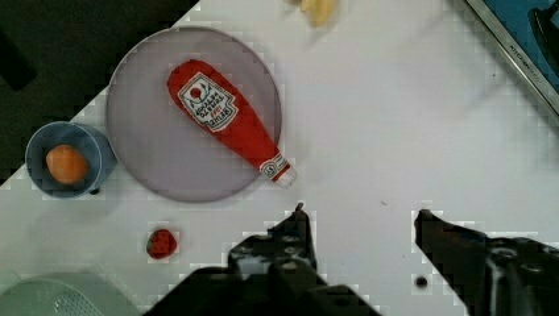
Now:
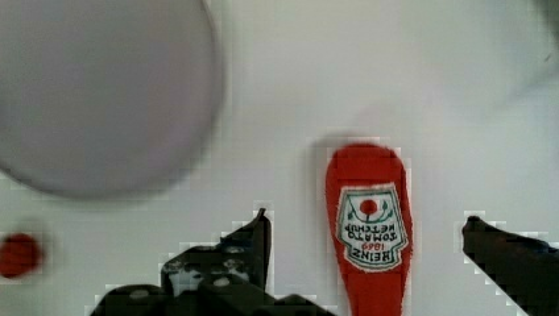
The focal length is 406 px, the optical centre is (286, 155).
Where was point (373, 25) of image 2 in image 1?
[273, 55]
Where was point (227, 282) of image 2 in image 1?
on the gripper
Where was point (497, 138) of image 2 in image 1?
[356, 114]
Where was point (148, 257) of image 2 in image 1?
[154, 212]
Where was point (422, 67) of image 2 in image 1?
[306, 77]
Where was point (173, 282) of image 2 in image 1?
on the gripper
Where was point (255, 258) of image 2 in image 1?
on the gripper
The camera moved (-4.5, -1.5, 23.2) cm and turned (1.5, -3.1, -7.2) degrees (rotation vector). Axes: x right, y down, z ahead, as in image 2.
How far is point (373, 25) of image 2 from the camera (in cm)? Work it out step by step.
Match in image 1: (273, 55)
Lens distortion: small
With the camera's turn undone = (273, 55) rotated by (-1.5, 3.1, 7.2) degrees = (307, 67)
Disparity in x = 307 - 373 = -66 px
Pixels from centre = 307 - 286 = 21 px
Depth = (focal length * move right - pixels from centre * move ahead) / disparity = (406 * (-4.5) - 21 * 23.2) / (-66) = (-1827 - 487.2) / (-66) = -2314.2 / (-66) = 35.1 cm
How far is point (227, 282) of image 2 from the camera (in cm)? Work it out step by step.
Match in image 1: it moves with the camera, so can't triangulate
Estimated depth ≈ 10.1 cm
